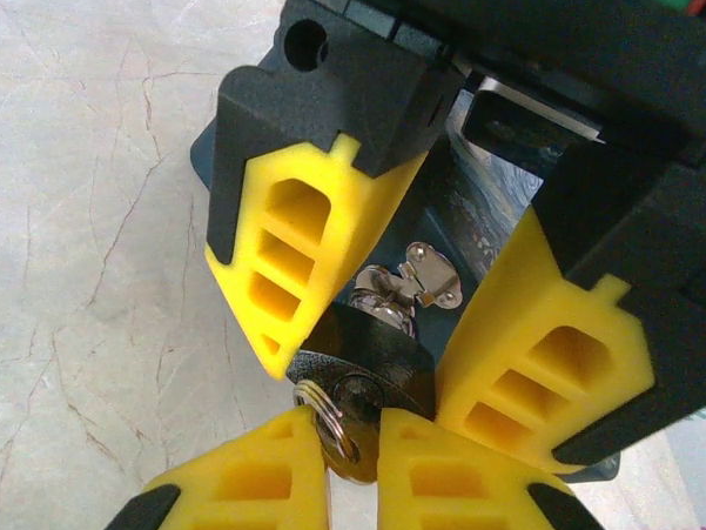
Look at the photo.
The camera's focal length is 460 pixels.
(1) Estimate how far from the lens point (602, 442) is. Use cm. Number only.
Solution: 6.8
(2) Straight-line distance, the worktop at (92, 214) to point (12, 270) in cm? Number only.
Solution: 2.8
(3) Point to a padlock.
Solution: (368, 361)
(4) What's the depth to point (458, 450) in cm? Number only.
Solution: 7.3
